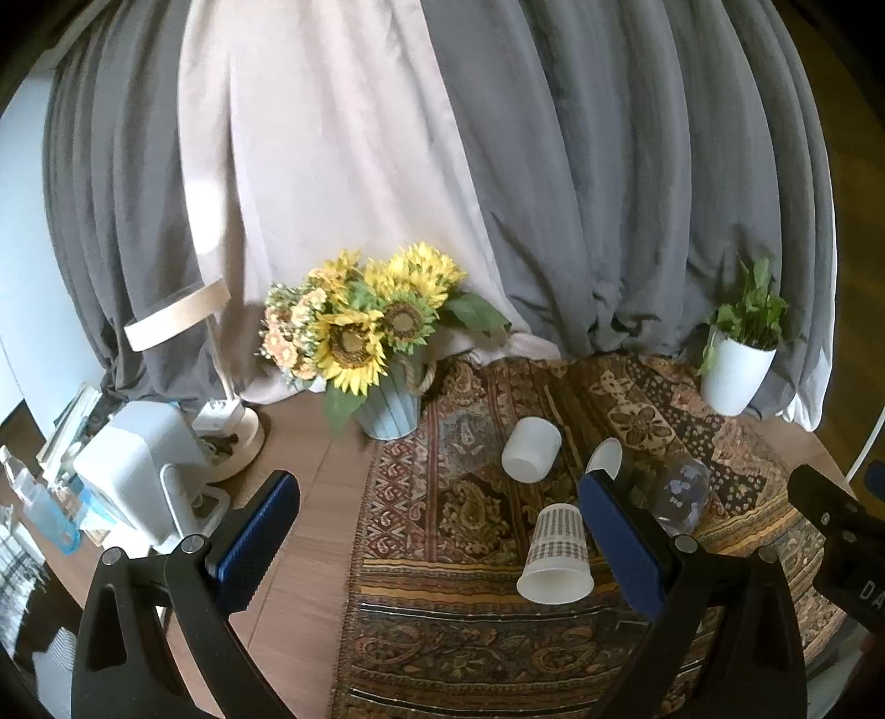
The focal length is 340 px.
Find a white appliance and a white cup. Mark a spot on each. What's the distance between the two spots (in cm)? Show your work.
White appliance: pixel (170, 493), depth ≈ 28.4 cm
White cup: pixel (530, 453), depth ≈ 39.1 cm
Gap across the image ≈ 42.1 cm
Depth gap = 39.1 - 28.4 = 10.7 cm
Distance = sqrt(gap across the image^2 + depth gap^2) = sqrt(42.1^2 + 10.7^2) = 43.4 cm
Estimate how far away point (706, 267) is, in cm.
46.4
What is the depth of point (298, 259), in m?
0.477
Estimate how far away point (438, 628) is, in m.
0.267
